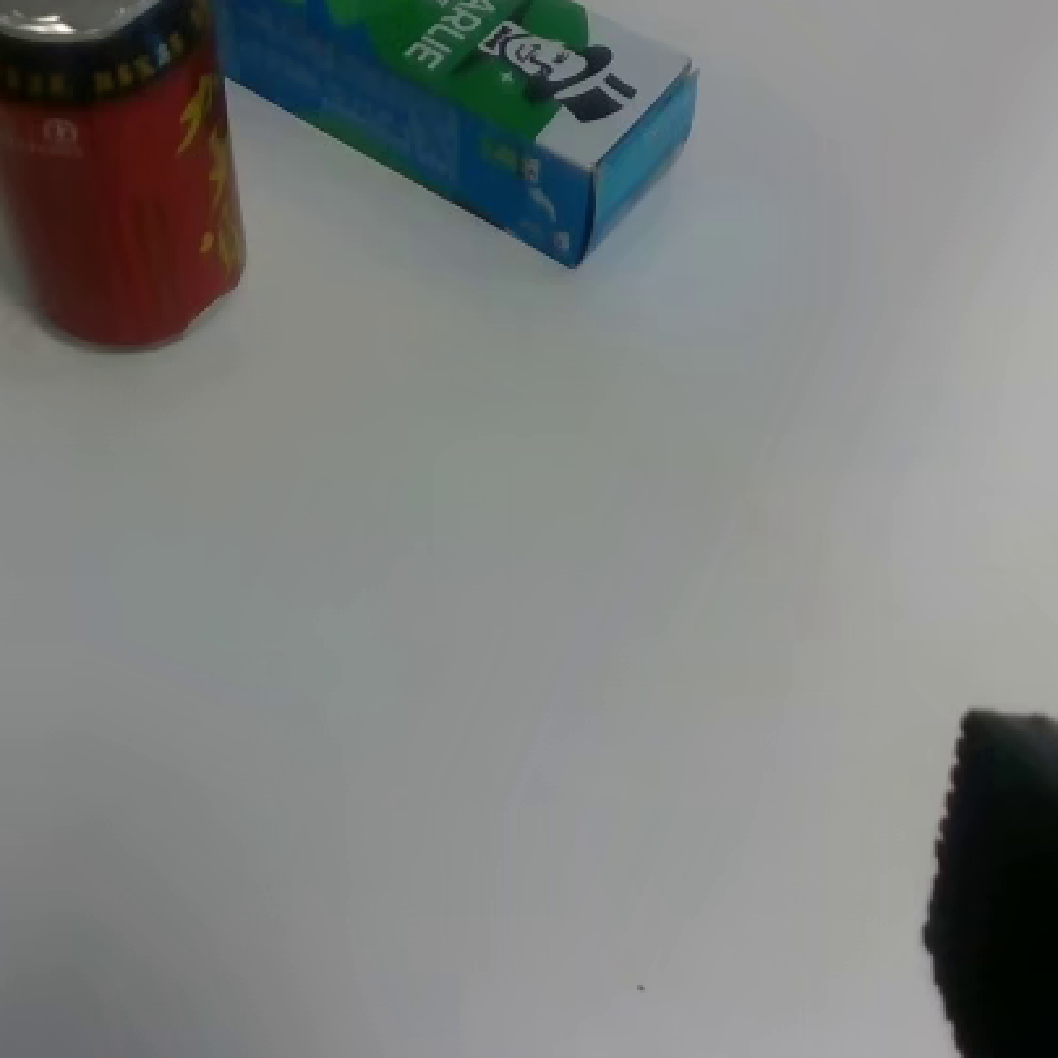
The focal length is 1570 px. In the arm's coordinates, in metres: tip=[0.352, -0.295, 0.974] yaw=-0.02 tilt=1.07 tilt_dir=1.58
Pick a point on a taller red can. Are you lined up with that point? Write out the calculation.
Taller red can: pixel (105, 121)
Going straight down, the gripper lands: below the picture
Error right in the picture: about -0.085 m
Error up in the picture: about 0.255 m
Picture right, in the arm's axes = (cos(yaw), sin(yaw)) = (cos(-0.02), sin(-0.02)) = (1.000, -0.020)
Picture up, in the arm's axes = (-sin(yaw), cos(yaw)) = (0.020, 1.000)
Move = error right * picture right + error up * picture up = -0.085 * (1.000, -0.020) + 0.255 * (0.020, 1.000) = (-0.080, 0.257) m
New position = tip + move = (0.352, -0.295) + (-0.080, 0.257) = (0.272, -0.038) m
Length of the move = sqrt((-0.080)^2 + 0.257^2) = 0.269 m
Lined up (within 0.02 m)? 0.269 >= 0.02, so no
